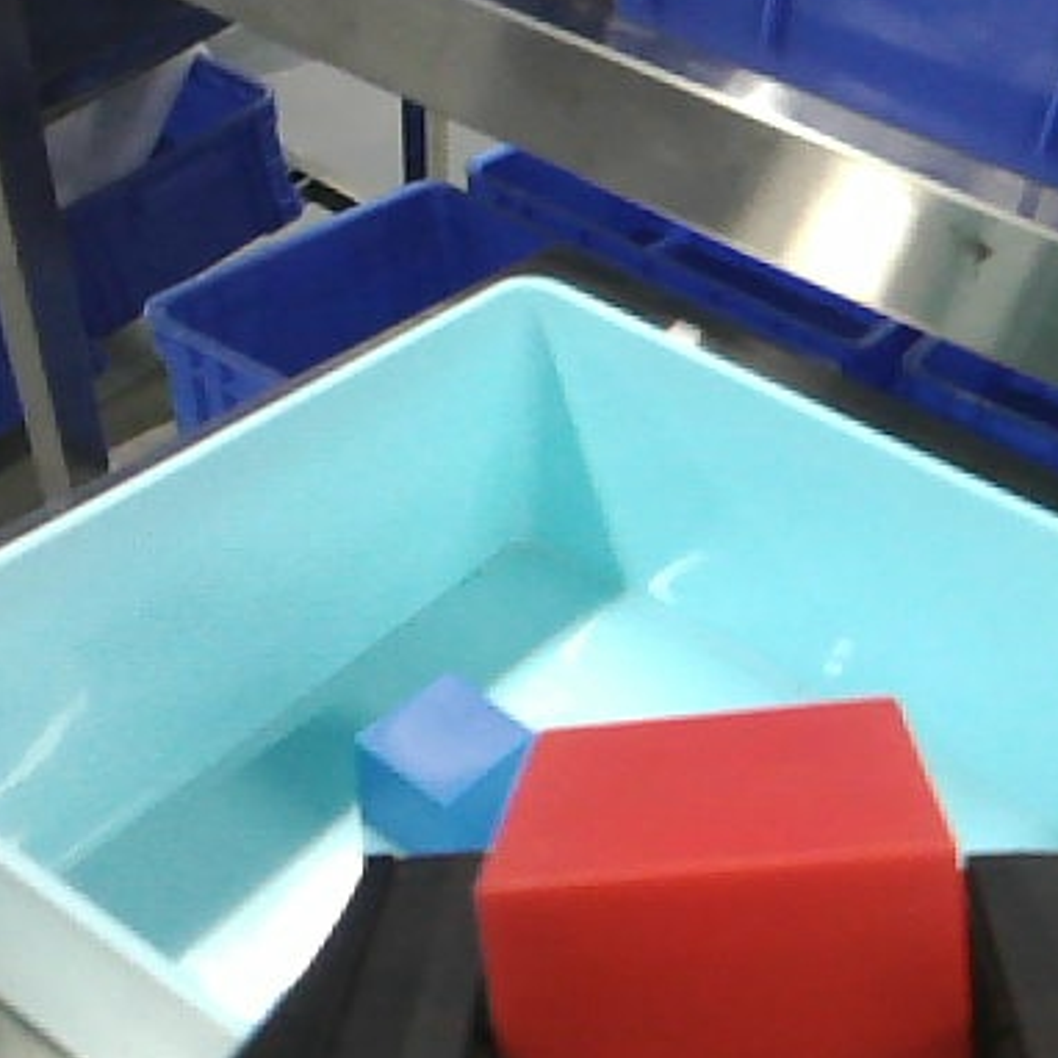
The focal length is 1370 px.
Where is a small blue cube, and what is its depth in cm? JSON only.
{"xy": [444, 760], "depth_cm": 36.4}
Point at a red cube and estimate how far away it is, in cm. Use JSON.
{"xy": [718, 843], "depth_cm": 9.7}
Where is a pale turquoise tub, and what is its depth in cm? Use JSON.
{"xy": [12, 790], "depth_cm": 33.1}
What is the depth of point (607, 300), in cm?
60.8
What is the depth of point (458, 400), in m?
0.42
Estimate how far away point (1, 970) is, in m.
0.31
